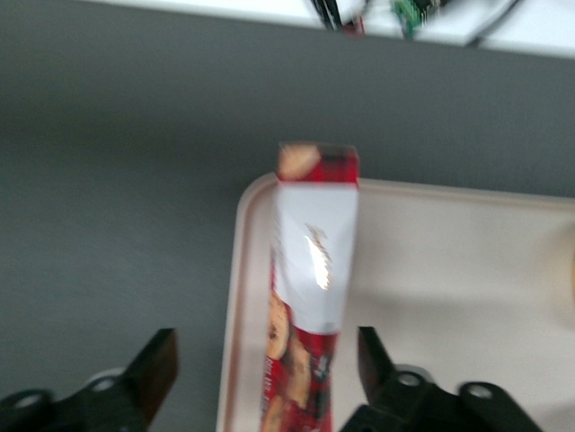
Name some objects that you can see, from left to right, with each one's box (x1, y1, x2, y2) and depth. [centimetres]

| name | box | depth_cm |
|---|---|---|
| beige plastic tray | [217, 176, 575, 432] | 27.2 |
| red white cookie package | [261, 142, 358, 432] | 17.3 |

